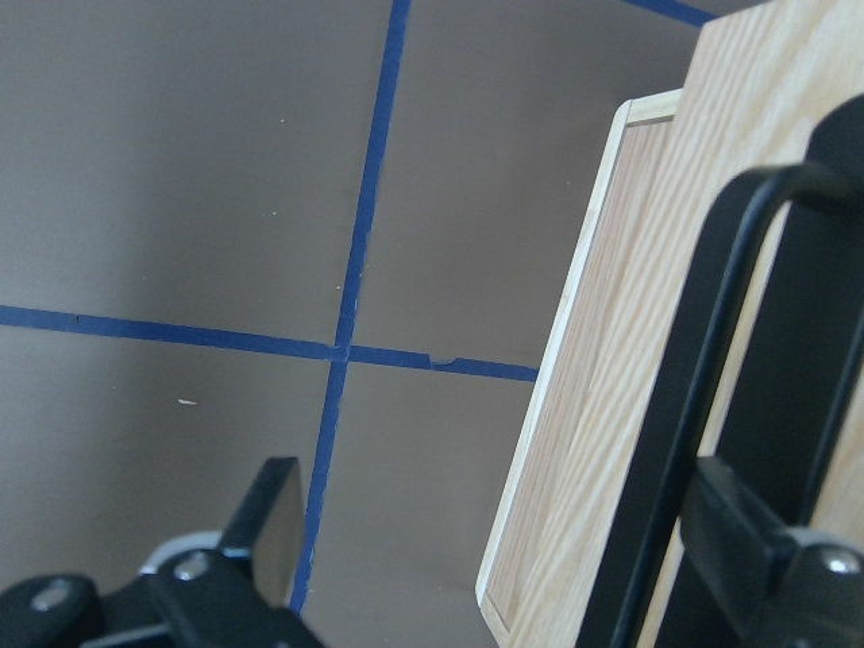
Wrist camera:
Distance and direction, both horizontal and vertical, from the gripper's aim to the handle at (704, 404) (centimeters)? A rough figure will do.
right by 4 cm and up by 3 cm
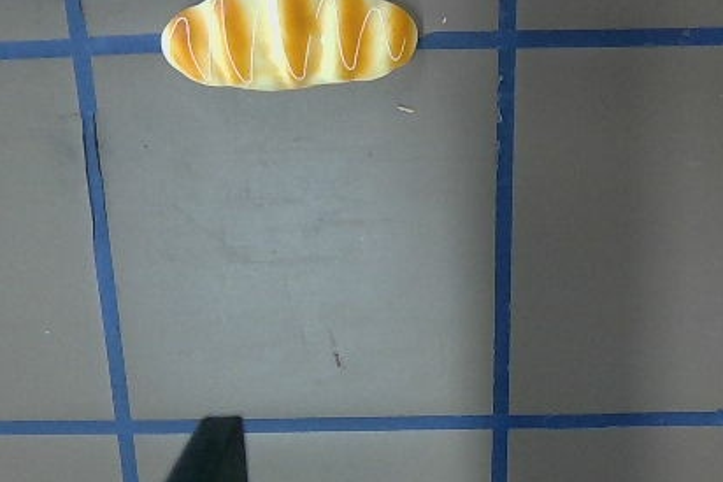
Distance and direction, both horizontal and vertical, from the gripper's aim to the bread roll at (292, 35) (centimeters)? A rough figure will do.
left by 9 cm and up by 8 cm
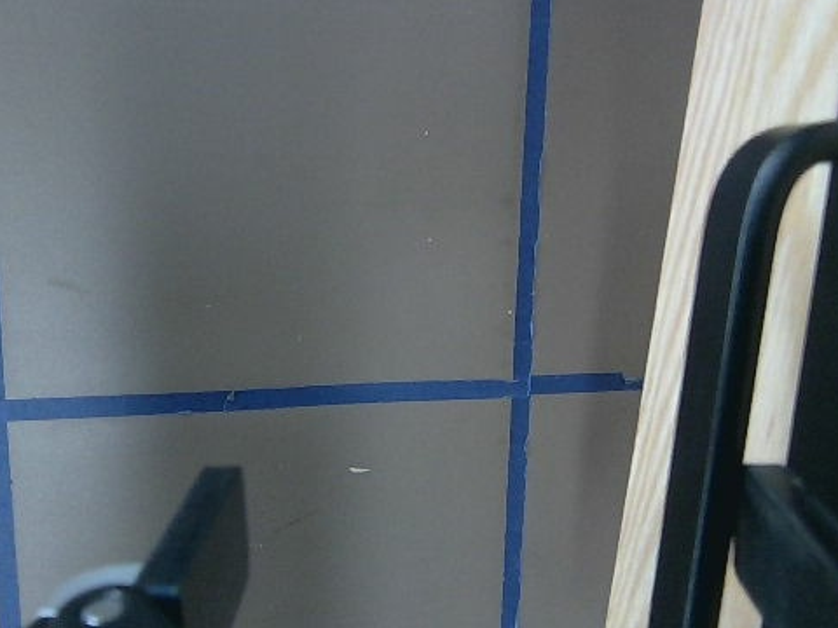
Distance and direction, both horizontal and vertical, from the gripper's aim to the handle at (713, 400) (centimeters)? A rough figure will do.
right by 4 cm and up by 2 cm
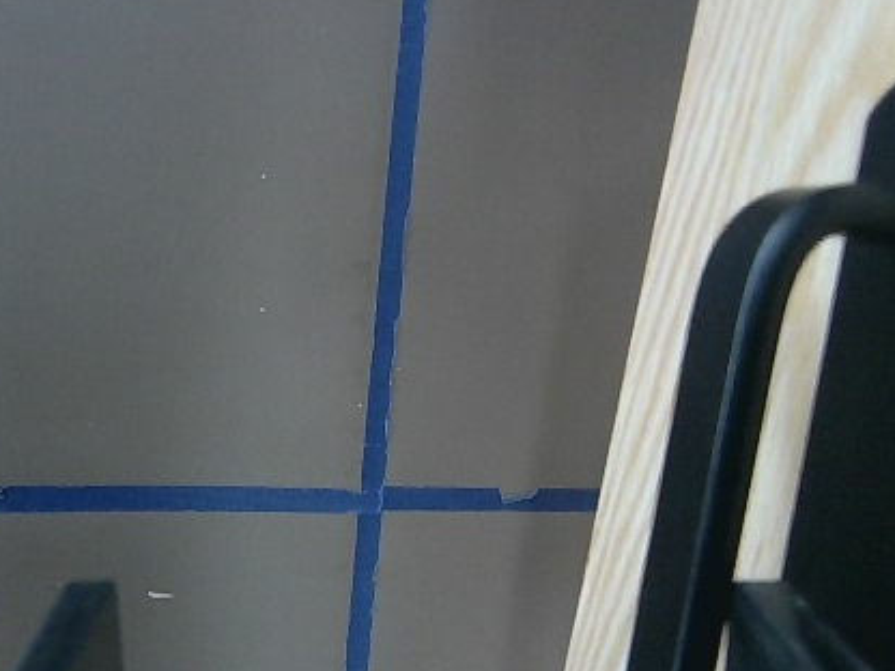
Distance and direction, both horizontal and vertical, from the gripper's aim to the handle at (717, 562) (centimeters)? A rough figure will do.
right by 4 cm and up by 2 cm
